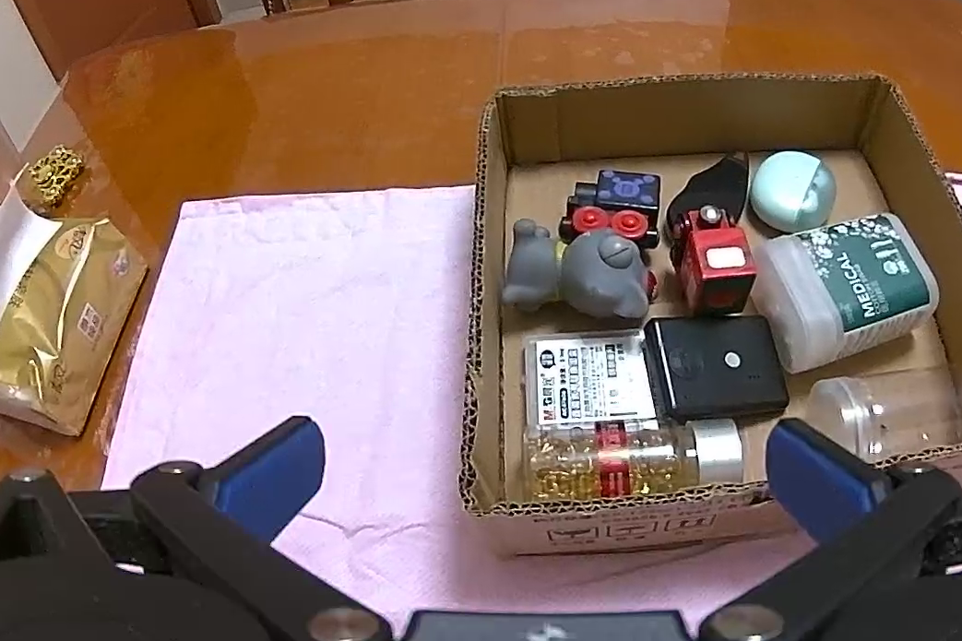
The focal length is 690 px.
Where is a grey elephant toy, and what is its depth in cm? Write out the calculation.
Position in the image: (601, 276)
Endpoints: (508, 262), (648, 280)
Size in pixels = sqrt((648 - 508)^2 + (280 - 262)^2) = 141 px
True size ≈ 6.9 cm
Depth = focal length * true size / size in pixels = 690 * 6.9 / 141 = 33.8 cm
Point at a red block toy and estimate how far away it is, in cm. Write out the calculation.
Position in the image: (715, 259)
Endpoints: (699, 209), (728, 313)
Size in pixels = sqrt((728 - 699)^2 + (313 - 209)^2) = 108 px
True size ≈ 5.3 cm
Depth = focal length * true size / size in pixels = 690 * 5.3 / 108 = 33.9 cm
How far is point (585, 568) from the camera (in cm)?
29.7
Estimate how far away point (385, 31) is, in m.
0.575
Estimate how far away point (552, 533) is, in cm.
26.4
